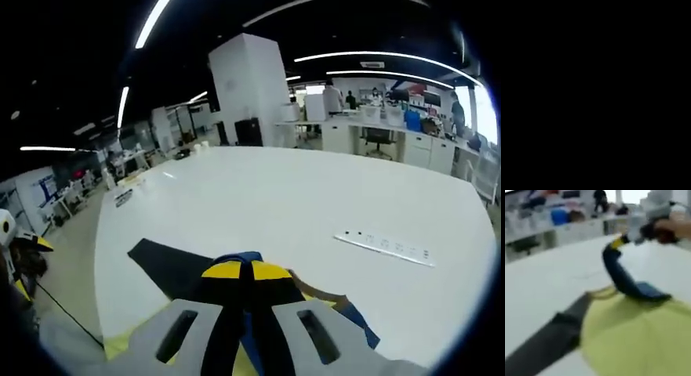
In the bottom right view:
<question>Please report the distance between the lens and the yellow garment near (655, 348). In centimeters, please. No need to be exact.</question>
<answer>36cm.</answer>
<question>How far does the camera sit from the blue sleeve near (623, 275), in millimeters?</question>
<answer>About 456mm.</answer>
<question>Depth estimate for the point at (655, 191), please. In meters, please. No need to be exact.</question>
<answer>0.35m or so.</answer>
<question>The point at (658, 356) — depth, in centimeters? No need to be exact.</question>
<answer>Roughly 34cm.</answer>
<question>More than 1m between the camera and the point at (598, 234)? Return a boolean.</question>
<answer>true</answer>
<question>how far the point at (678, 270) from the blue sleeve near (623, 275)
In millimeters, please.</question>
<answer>Around 421mm.</answer>
